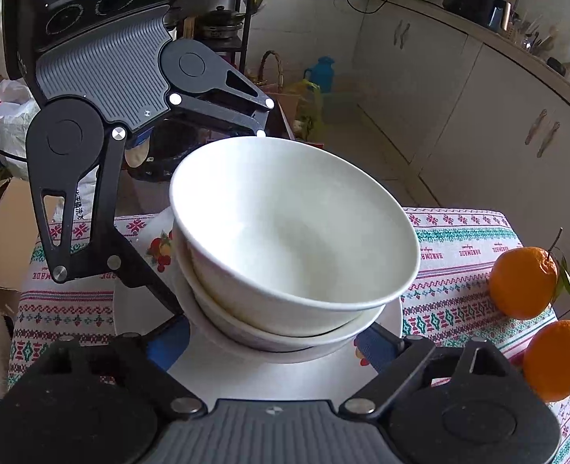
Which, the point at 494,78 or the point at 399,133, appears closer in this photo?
the point at 494,78

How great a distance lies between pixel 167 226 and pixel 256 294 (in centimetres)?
14.6

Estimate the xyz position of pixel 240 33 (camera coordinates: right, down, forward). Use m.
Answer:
(-0.202, -0.974, 1.189)

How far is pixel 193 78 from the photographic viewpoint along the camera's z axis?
0.151m

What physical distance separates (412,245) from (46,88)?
0.182 metres

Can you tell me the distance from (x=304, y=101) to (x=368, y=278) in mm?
1146

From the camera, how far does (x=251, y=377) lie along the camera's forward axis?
0.167 meters

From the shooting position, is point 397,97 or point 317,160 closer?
point 317,160

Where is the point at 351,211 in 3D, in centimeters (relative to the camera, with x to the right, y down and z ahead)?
(3.3, -1.0, 14.4)

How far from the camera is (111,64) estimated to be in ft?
0.379

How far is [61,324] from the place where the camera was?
16.6cm

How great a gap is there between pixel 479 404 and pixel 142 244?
0.206 meters

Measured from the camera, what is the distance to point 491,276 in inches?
10.11

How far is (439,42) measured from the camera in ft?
2.975

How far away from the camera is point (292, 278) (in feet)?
0.446

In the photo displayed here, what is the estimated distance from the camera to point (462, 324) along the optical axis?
230 millimetres

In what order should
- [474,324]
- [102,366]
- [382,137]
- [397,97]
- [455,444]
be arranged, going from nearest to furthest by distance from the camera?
[455,444] → [102,366] → [474,324] → [397,97] → [382,137]

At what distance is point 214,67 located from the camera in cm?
16.1

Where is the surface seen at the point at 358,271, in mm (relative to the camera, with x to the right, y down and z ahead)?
(33, 17, 129)

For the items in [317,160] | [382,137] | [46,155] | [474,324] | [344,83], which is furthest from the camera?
[344,83]

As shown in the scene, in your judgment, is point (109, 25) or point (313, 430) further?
point (109, 25)

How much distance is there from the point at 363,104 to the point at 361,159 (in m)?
0.403

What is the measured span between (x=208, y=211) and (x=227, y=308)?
0.052 m
